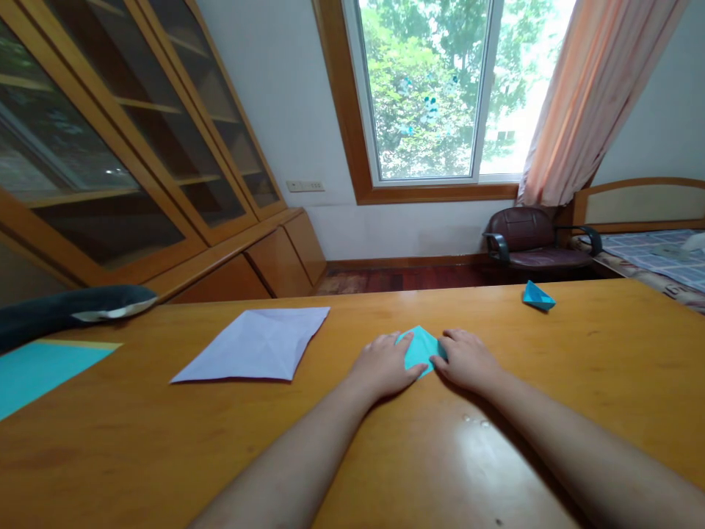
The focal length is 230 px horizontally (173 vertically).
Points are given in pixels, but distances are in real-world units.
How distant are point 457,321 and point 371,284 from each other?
1387mm

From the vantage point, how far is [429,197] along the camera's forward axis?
159.7 cm

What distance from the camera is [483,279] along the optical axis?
61.34 inches

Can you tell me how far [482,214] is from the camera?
1593 millimetres

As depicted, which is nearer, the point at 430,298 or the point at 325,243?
the point at 430,298

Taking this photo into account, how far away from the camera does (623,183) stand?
3.647ft

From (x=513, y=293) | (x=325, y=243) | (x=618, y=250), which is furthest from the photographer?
(x=325, y=243)

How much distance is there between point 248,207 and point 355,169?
2.326 ft

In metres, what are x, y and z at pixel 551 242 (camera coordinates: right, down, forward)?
(1.427, -0.216, 1.360)

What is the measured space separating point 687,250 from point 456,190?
1474 mm

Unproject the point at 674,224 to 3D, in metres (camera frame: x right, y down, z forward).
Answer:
(2.270, -0.391, 1.097)

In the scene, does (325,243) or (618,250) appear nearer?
(618,250)

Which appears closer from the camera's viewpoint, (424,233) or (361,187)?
(361,187)

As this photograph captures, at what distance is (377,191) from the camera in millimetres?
1627

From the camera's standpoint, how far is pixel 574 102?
3.157ft

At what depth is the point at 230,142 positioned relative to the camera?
5.045ft

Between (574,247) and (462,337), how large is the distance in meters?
1.664

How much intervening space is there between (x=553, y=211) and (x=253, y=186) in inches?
82.27

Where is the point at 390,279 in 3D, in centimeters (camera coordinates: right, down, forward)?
(31.3, 16.3, 187.6)

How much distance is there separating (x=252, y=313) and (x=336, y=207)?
137.5 cm

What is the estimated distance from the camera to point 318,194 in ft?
5.708

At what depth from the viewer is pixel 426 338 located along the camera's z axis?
1.433ft

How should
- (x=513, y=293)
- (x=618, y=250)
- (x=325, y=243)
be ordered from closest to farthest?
(x=513, y=293) < (x=618, y=250) < (x=325, y=243)
